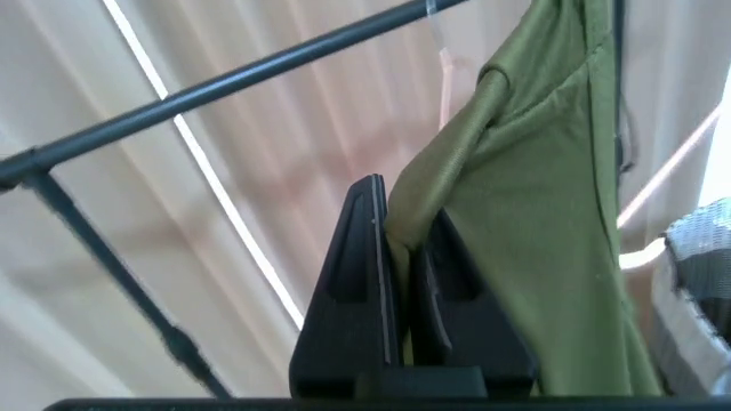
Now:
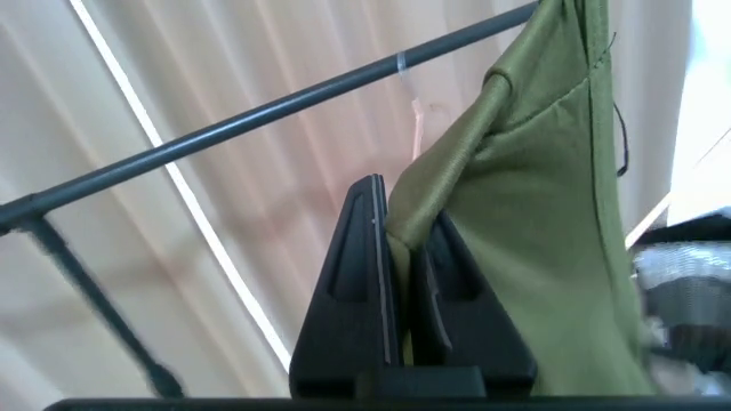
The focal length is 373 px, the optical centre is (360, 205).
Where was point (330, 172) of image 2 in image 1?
[346, 135]
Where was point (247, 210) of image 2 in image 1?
[260, 172]
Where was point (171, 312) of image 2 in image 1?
[187, 274]
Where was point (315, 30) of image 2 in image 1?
out of view
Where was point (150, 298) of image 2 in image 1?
[165, 260]
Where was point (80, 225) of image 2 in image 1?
[88, 182]
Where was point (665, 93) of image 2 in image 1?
[717, 47]
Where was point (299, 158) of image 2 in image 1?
[314, 117]
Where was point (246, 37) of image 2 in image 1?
out of view
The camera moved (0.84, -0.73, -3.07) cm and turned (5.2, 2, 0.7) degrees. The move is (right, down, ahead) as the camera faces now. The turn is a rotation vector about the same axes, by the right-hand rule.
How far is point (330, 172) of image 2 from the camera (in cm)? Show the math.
Same point in image 1: (346, 135)
Lens distortion: small
Without the rotation = (346, 135) rotated by (-5.2, -2, -0.7) degrees = (333, 170)
Parallax in x = 333 - 330 = 3 px, too small to triangulate
Depth by eye ≈ 81.1 cm
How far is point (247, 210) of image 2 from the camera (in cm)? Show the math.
Same point in image 1: (260, 172)
Lens distortion: small
Without the rotation = (260, 172) rotated by (-5.2, -2, -0.7) degrees = (246, 207)
Parallax in y = 207 - 210 = -3 px, too small to triangulate
Depth by eye ≈ 79.0 cm
